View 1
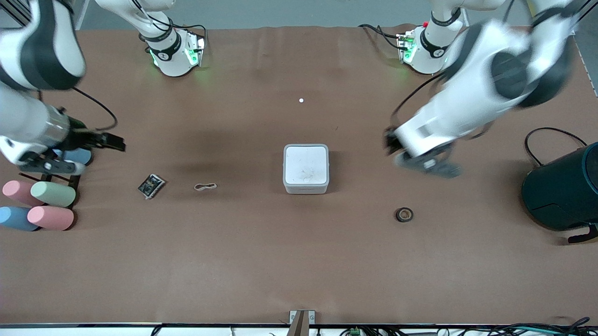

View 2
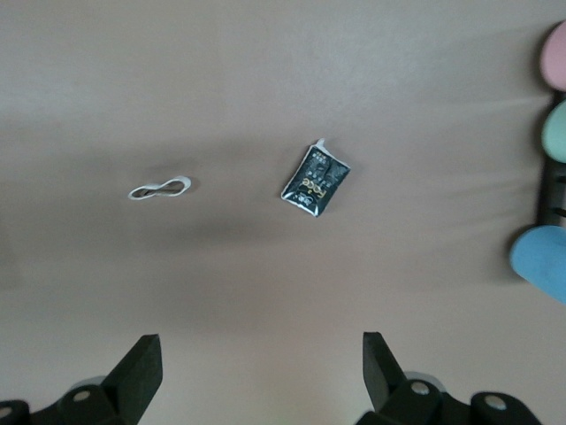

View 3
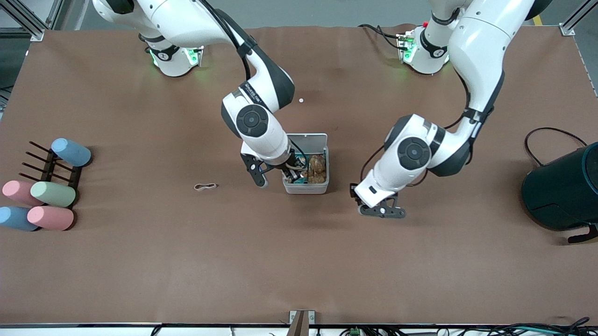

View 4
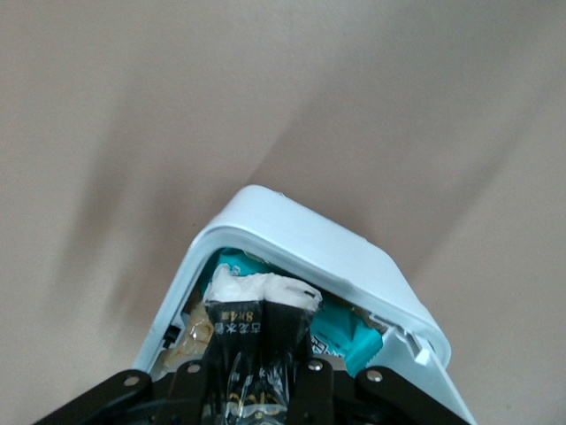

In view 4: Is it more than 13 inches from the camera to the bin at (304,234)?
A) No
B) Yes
A

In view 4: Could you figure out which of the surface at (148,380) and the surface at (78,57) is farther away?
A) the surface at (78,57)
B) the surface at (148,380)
A

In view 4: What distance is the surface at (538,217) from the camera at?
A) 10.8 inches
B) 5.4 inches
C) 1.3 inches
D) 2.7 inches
A

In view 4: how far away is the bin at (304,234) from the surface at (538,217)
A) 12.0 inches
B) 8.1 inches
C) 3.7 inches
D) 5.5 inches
B

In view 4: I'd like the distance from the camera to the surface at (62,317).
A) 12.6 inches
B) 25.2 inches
A

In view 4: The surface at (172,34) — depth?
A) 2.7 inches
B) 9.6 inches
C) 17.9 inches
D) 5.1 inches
B

